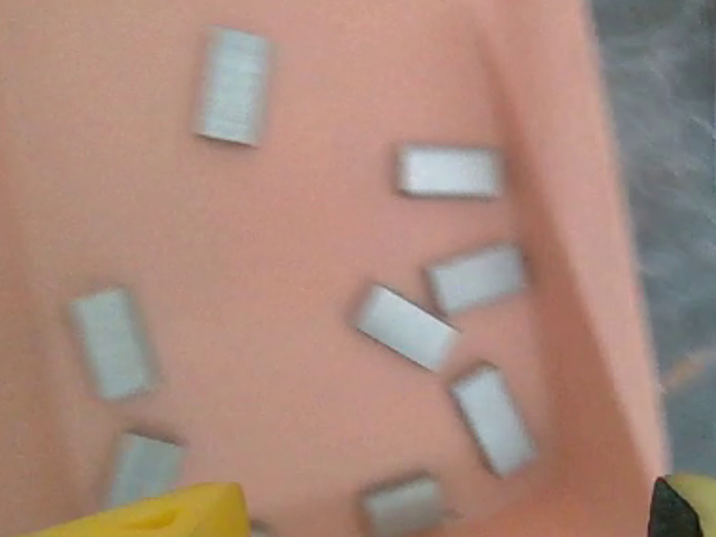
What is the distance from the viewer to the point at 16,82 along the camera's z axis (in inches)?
6.89

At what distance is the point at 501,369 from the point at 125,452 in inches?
3.68

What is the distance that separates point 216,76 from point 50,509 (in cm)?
10.4

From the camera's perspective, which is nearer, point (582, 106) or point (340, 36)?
point (582, 106)

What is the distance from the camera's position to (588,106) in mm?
156

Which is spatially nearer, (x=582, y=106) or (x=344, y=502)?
(x=582, y=106)

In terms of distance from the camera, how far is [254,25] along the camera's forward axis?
0.18 metres

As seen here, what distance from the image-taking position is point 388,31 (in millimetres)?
188

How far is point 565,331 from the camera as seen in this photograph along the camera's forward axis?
0.598 feet

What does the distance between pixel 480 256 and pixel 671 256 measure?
0.06m

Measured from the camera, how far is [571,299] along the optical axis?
0.18m

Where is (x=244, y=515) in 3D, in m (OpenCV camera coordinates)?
(-0.014, 0.031, 0.097)

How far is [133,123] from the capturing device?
0.587 ft

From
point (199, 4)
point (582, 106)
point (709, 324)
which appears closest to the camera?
point (582, 106)

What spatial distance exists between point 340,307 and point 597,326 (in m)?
0.06

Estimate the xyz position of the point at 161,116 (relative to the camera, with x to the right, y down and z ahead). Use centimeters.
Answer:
(-4.6, -3.6, 18.0)

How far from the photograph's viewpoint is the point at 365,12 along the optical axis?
18.7 cm

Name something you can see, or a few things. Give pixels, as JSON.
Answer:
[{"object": "tray", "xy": [584, 165]}]
